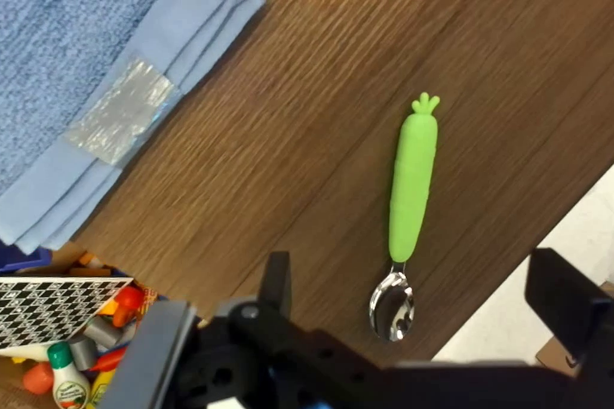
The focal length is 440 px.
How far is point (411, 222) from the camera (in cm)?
25.7
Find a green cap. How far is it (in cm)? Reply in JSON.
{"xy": [60, 354], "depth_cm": 81.9}
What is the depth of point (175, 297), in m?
0.253
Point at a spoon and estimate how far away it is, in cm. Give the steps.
Location: (392, 300)
Edge pixels: (387, 340), (418, 98)
Size in the image = √((418 - 387)² + (340 - 98)²) = 244 px
True size ≈ 15.3 cm
Depth = focal length · true size / size in the image = 440 · 15.3 / 244 = 27.6 cm
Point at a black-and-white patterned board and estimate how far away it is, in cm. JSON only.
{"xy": [15, 311], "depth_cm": 67.6}
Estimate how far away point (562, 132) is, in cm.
27.0
